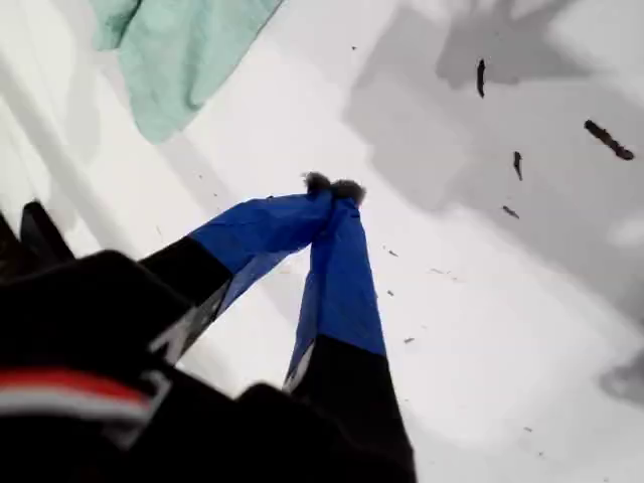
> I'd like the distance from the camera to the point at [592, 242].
Roughly 6.9 inches from the viewpoint.
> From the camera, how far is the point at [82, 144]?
17.6 inches or so.
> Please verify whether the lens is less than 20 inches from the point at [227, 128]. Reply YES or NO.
YES
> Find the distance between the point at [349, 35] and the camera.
I'd estimate 8.2 inches.
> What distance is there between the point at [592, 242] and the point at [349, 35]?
Approximately 4.9 inches.
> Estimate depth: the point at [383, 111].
Its depth is about 8.3 inches.
